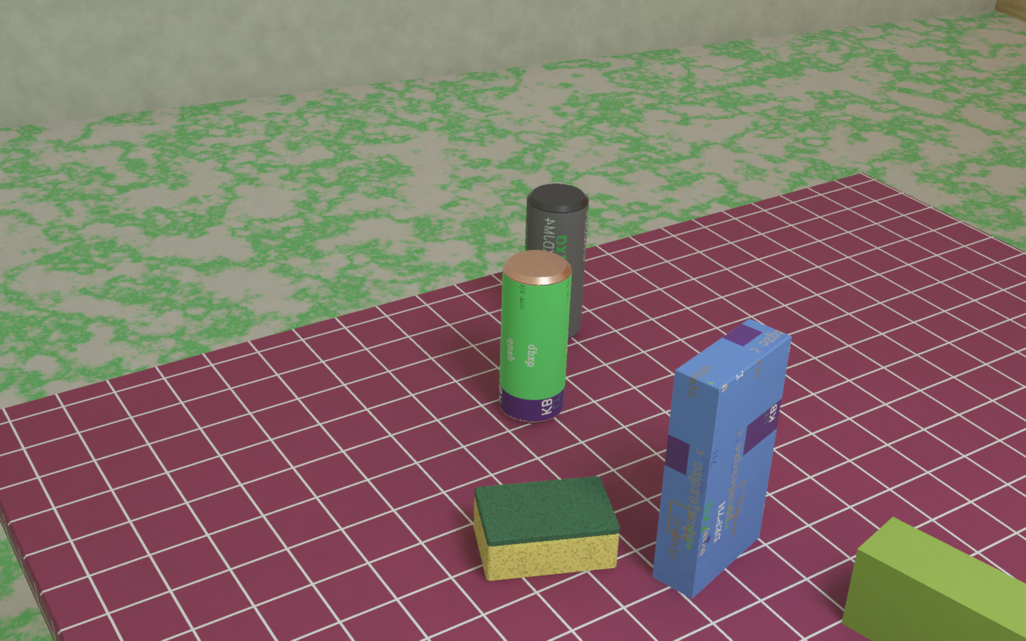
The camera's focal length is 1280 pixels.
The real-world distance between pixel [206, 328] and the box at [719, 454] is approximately 171 centimetres.
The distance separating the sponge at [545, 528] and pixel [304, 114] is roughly 258 centimetres.
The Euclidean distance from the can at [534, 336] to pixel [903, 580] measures 33 centimetres.
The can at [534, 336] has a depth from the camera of 99 centimetres.
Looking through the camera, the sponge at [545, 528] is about 86 centimetres away.
